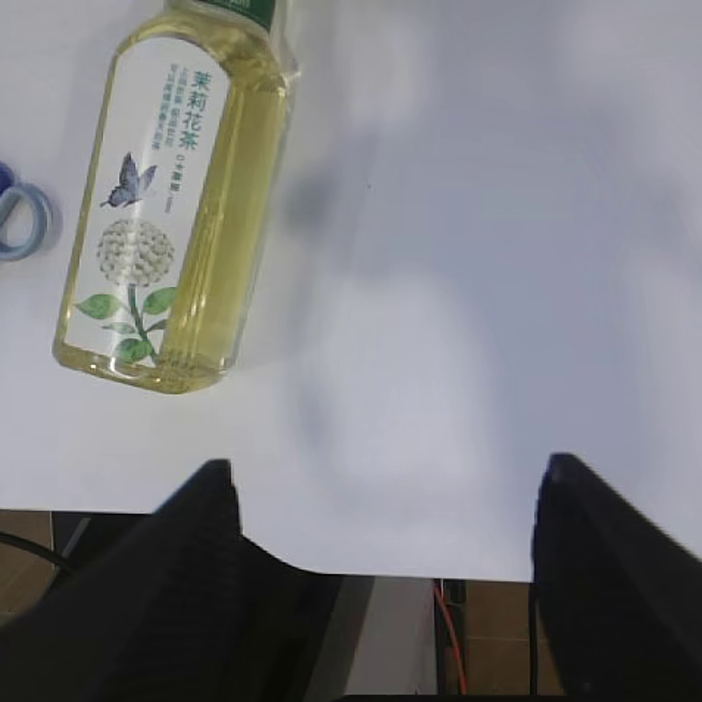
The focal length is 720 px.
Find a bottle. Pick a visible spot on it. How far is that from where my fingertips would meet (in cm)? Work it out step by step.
Where the fingertips would meet: pixel (382, 477), depth ≈ 12.1 cm
Bottle: pixel (183, 206), depth ≈ 26.3 cm
Ahead = object depth - fingertip depth = 26.3 - 12.1 = 14.2 cm
Right of the fingertips ≈ -7.4 cm
Down from the fingertips ≈ -6.9 cm
Straight-line distance = √(ahead² + right² + down²) = √(14.2² + (-7.4)² + (-6.9)²) = 17.4 cm
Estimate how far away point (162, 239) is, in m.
0.26
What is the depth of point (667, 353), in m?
0.31
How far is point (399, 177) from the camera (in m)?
0.32
